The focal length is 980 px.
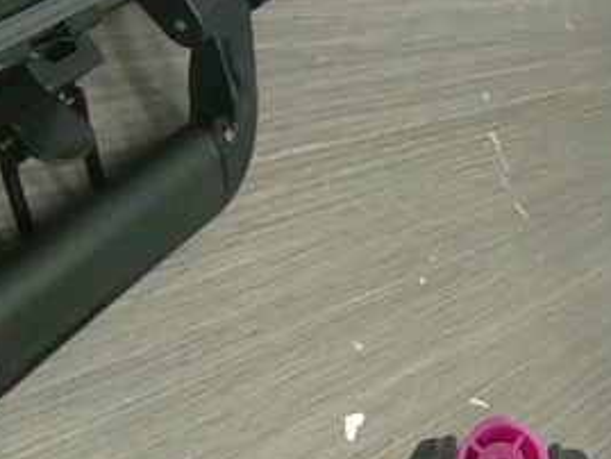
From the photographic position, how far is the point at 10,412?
251 millimetres

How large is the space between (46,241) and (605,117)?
1.076 feet

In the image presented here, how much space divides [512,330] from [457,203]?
5.5 centimetres

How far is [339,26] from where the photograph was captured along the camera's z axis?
373 millimetres

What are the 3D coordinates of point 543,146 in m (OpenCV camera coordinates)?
(0.108, -0.038, 0.442)

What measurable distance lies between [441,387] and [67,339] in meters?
0.149

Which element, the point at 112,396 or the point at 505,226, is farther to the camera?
the point at 505,226

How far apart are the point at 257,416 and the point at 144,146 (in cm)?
8.5

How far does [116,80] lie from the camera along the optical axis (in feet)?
0.993

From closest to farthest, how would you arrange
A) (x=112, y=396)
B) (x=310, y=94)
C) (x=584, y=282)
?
(x=112, y=396) → (x=310, y=94) → (x=584, y=282)

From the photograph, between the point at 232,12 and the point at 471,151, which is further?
the point at 471,151

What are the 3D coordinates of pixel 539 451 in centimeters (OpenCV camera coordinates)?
(3.0, 2.9, 12.3)

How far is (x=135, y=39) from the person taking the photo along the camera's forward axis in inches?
12.24

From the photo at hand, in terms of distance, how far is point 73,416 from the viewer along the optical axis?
26.0cm

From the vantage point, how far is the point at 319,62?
1.181 feet

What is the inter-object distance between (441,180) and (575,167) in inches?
3.97

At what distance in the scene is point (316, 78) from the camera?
35.8 cm

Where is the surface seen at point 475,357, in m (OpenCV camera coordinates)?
(0.065, 0.049, 0.369)

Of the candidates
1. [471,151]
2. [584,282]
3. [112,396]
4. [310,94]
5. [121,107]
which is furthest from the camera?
[584,282]

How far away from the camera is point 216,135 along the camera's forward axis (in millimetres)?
285

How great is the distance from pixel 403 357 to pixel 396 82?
10.9cm

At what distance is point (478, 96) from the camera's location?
1.374ft

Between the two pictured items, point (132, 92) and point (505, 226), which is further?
point (505, 226)
